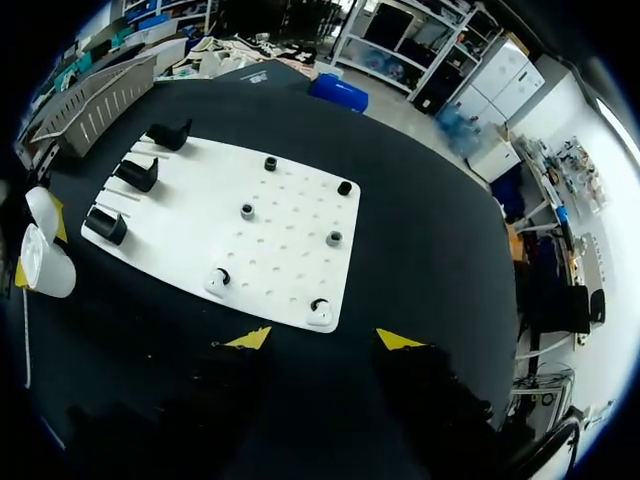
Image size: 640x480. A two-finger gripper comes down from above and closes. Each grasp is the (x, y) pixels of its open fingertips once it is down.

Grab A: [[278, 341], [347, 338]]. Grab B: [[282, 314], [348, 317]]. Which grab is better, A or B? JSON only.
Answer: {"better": "B", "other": "misses"}

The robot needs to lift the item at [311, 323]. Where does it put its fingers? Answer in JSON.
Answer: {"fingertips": [[294, 309], [339, 316]]}

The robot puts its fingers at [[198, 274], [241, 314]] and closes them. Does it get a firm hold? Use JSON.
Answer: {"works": true}

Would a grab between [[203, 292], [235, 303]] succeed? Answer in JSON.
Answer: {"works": true}

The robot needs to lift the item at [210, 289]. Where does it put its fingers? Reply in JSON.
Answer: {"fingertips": [[203, 294], [236, 283]]}

